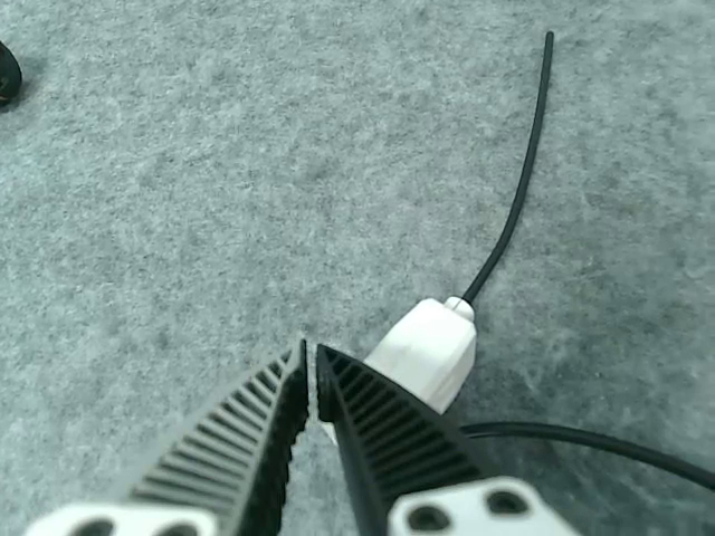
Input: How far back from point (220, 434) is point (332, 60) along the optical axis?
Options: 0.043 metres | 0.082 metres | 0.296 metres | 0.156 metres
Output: 0.156 metres
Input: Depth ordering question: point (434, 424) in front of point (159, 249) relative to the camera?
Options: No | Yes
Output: Yes
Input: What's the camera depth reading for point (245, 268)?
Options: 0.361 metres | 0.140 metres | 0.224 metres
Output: 0.224 metres
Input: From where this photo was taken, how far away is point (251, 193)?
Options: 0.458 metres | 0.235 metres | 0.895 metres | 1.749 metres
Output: 0.235 metres
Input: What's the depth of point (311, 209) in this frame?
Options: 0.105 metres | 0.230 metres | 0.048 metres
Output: 0.230 metres
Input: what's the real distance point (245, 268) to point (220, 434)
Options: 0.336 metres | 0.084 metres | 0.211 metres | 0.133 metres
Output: 0.133 metres
